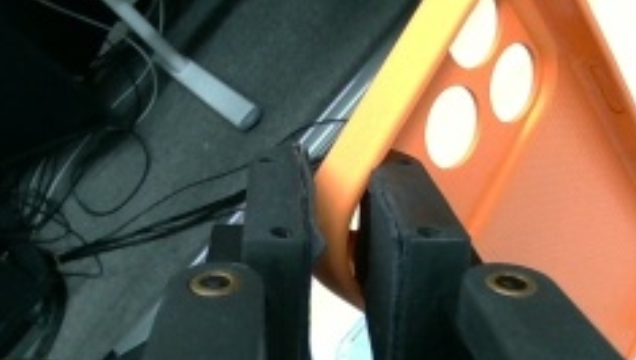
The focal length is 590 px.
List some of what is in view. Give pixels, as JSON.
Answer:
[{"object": "phone case", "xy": [537, 131]}]

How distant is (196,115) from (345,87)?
0.439 m

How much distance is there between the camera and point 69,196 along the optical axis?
5.413 ft

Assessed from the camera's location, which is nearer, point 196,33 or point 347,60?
point 347,60

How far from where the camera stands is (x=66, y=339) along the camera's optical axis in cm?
137.8

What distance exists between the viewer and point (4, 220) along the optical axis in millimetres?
1583

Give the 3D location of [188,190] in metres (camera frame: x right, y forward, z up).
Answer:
(-0.321, 1.436, -0.027)

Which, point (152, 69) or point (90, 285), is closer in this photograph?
point (90, 285)

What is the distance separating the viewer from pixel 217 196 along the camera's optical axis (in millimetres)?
1382

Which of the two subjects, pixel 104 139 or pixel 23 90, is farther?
pixel 104 139

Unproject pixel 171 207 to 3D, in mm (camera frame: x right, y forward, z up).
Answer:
(-362, 1435, -67)

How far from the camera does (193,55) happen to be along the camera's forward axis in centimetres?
170.2

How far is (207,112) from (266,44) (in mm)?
239

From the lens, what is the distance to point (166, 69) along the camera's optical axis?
1.669m

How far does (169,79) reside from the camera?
5.566 ft

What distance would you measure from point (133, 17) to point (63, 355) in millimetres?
849

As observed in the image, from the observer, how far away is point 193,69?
1604 mm

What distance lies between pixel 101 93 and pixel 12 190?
407 mm
